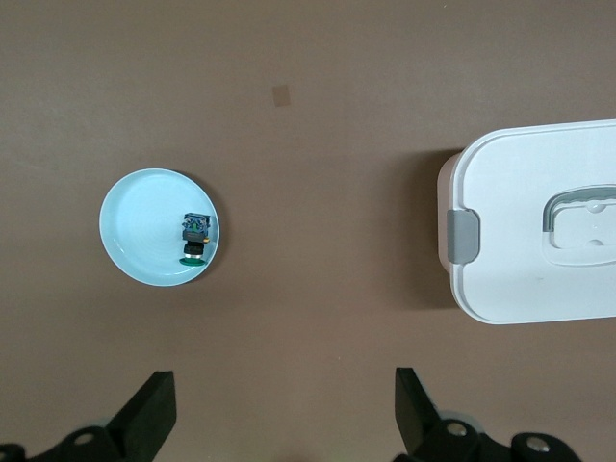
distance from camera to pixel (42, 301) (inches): 24.2
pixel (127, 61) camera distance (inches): 21.3
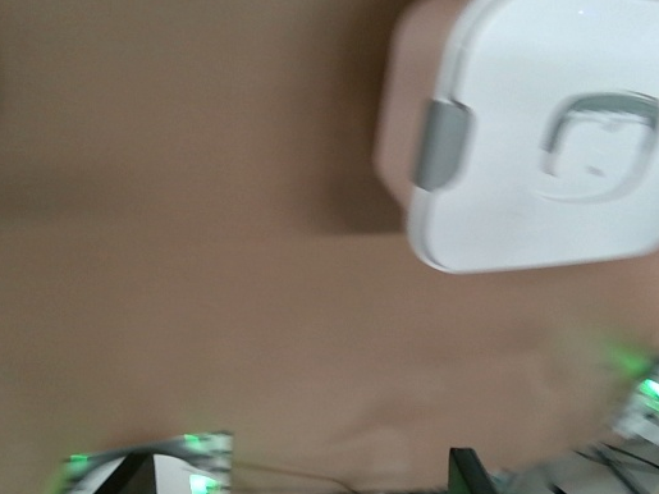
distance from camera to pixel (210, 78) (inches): 17.4
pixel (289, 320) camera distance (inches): 23.8
